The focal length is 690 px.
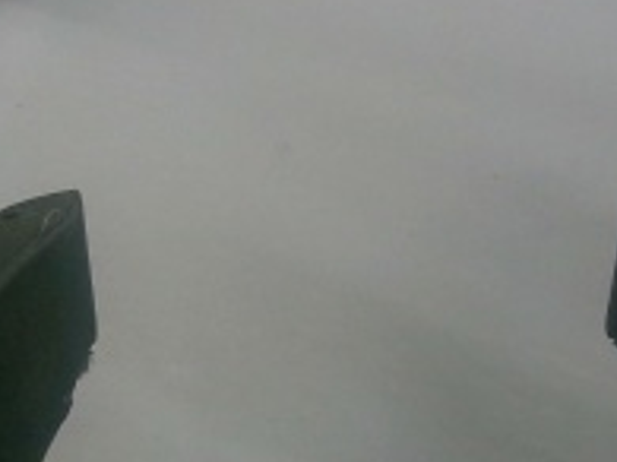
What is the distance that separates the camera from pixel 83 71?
0.606 ft

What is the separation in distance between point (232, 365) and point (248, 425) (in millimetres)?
13

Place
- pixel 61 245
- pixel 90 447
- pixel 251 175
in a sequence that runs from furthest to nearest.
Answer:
pixel 251 175, pixel 90 447, pixel 61 245

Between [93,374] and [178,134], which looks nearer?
[93,374]

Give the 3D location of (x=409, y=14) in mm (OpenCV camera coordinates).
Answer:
(27, -58, 184)

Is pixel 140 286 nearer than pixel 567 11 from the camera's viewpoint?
Yes

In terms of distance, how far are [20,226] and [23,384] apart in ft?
0.07

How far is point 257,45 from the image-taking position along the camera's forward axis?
7.21 inches

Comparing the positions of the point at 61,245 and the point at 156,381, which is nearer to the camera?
the point at 61,245

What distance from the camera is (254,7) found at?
19.0cm

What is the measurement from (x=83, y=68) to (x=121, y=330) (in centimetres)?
7.8

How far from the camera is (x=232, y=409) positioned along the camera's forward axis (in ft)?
0.45

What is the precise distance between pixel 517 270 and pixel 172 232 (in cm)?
7.7

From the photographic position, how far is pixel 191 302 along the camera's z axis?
0.15 metres

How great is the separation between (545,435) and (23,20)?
0.569ft

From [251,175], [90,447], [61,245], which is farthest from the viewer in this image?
[251,175]

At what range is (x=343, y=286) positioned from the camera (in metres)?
0.15

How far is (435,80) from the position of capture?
0.17 metres

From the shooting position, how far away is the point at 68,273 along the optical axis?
0.09 m

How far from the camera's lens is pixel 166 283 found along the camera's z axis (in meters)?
0.15

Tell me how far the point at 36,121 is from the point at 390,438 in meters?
0.12

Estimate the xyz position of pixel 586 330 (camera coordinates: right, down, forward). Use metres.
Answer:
(0.056, 0.020, 0.139)

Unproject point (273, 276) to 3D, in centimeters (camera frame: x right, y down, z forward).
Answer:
(-0.8, 1.0, 15.1)
